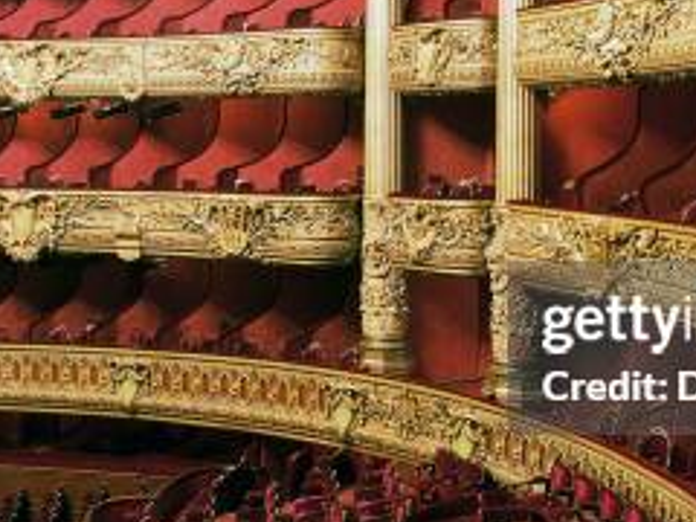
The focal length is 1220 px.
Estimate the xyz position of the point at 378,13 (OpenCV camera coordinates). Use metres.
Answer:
(0.28, -2.30, 11.21)

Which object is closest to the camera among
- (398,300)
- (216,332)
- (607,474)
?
(607,474)

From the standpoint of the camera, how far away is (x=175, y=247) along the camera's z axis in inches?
491

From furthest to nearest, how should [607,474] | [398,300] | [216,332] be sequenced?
[216,332], [398,300], [607,474]

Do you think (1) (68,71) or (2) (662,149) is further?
(1) (68,71)

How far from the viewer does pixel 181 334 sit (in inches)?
522

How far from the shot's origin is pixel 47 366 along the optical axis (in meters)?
13.2

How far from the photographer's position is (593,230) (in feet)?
27.3

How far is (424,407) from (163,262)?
451 cm

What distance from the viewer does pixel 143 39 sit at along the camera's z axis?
1248 cm

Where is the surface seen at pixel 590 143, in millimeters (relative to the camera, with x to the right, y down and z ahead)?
(2097, -1020, 10545)

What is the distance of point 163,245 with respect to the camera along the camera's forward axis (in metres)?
12.5

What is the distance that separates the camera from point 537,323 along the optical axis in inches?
393

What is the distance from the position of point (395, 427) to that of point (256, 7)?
4.88m

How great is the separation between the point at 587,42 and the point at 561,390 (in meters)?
2.84

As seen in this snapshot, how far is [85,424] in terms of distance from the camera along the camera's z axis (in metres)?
14.4

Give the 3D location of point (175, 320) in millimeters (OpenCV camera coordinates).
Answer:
(-1940, 656, 13874)

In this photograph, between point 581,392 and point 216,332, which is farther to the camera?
point 216,332

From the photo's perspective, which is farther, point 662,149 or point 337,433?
point 337,433

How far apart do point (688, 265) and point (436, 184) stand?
14.4ft

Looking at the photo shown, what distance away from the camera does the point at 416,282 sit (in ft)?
38.7

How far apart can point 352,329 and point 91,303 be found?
332 cm

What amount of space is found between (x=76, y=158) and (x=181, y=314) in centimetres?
215
